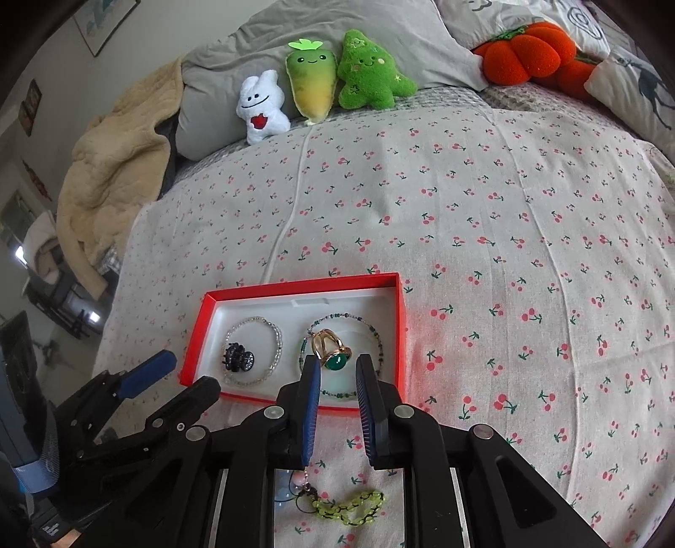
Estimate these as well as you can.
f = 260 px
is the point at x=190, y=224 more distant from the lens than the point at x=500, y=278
Yep.
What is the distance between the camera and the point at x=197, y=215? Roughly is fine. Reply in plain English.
Estimated at 41 centimeters.
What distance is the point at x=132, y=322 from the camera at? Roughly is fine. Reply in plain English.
About 36 centimeters from the camera.
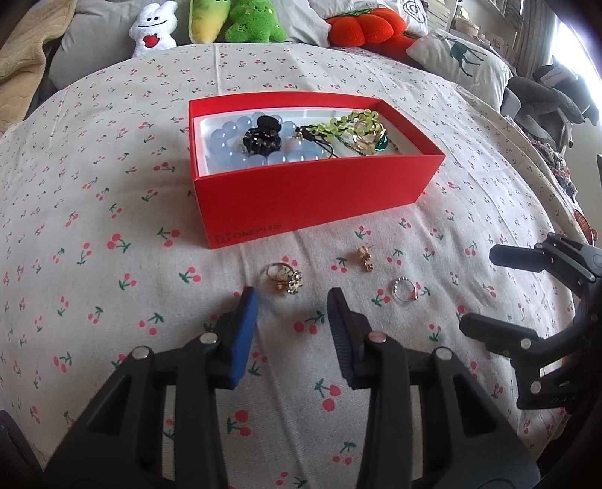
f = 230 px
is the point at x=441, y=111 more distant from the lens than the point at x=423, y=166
Yep.
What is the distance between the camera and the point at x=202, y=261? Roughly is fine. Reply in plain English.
Estimated at 13 centimeters.
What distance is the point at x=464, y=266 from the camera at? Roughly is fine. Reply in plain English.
About 15 centimeters from the camera.
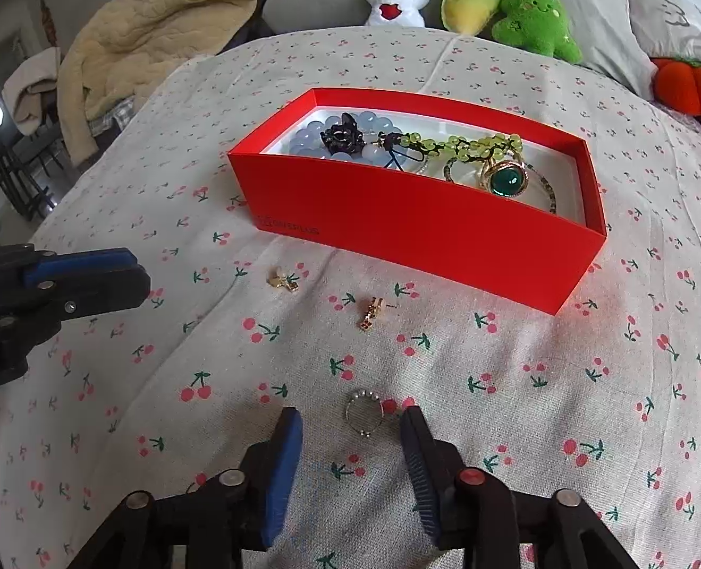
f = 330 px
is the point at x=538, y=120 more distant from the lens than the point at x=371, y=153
Yep.
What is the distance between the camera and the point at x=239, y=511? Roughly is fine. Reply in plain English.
Estimated at 6 centimeters.
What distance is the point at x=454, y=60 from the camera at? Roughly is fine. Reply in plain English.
About 31 centimeters from the camera.
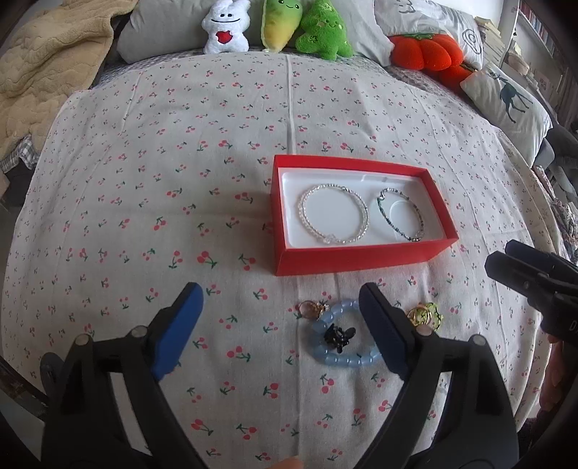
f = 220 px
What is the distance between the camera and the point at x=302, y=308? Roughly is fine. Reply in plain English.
Estimated at 18 centimeters.
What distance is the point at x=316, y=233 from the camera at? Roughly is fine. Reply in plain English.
About 18 centimeters from the camera.
